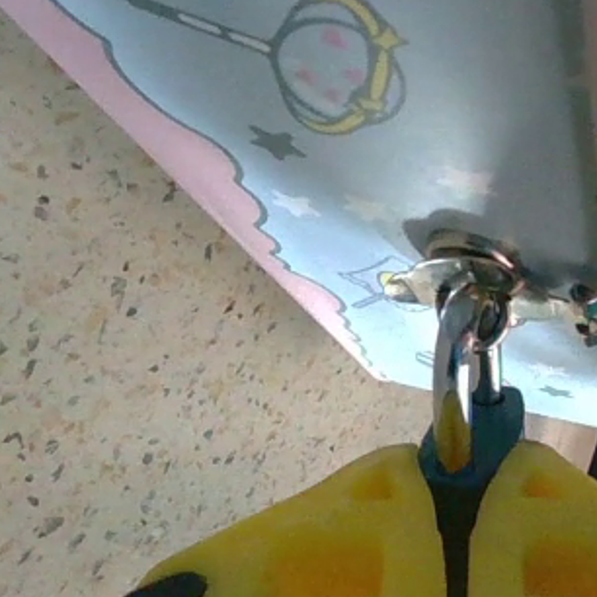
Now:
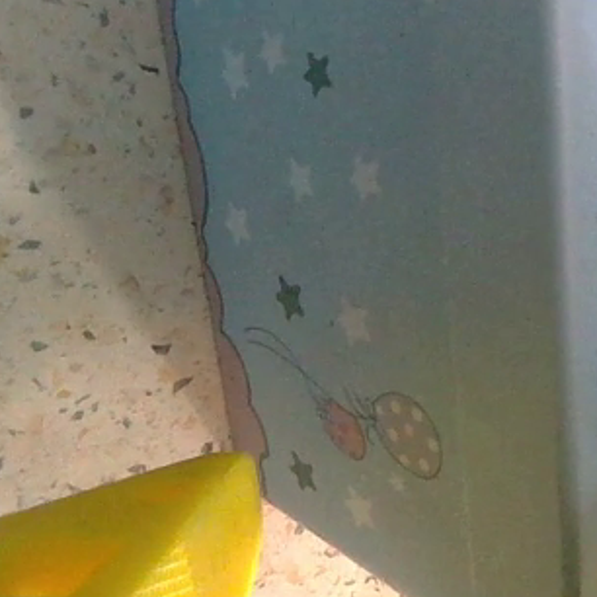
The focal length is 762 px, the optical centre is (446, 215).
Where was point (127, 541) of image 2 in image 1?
on the gripper
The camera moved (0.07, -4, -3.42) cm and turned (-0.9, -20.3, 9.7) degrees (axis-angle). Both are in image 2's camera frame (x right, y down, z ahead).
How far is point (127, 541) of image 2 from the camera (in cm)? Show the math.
Match in image 1: it moves with the camera, so can't triangulate
Depth by eye ≈ 6.9 cm
